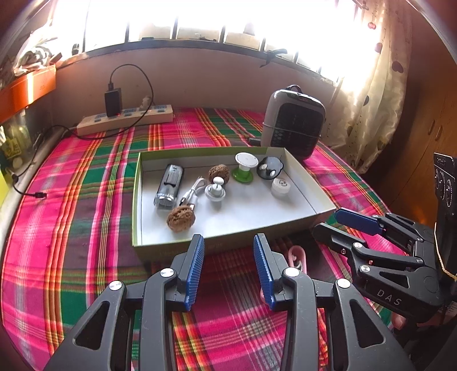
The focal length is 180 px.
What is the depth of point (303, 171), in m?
0.257
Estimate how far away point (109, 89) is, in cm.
29.4
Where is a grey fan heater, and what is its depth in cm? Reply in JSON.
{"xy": [294, 122], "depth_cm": 28.2}
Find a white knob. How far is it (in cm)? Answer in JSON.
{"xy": [215, 191], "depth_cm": 21.0}
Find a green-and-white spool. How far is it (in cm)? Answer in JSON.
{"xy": [243, 168], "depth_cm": 25.0}
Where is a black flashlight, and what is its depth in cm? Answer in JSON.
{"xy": [169, 185], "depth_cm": 19.7}
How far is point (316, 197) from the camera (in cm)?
23.5
